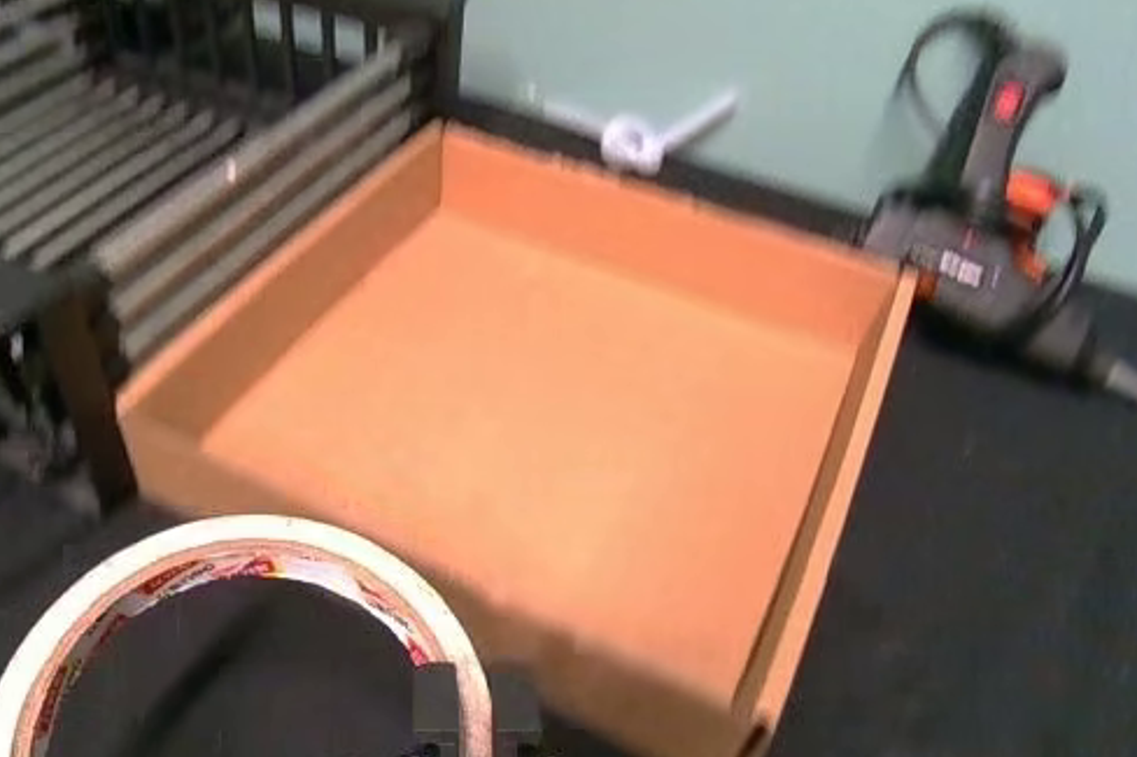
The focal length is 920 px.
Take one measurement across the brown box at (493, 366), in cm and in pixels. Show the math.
Physical size ≈ 20.4 cm
Opposite edges: (275, 252), (834, 546)
Apparent size = √((834 − 275)² + (546 − 252)²) = 632 px
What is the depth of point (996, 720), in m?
0.248
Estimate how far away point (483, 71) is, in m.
0.498
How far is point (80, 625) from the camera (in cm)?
18.2
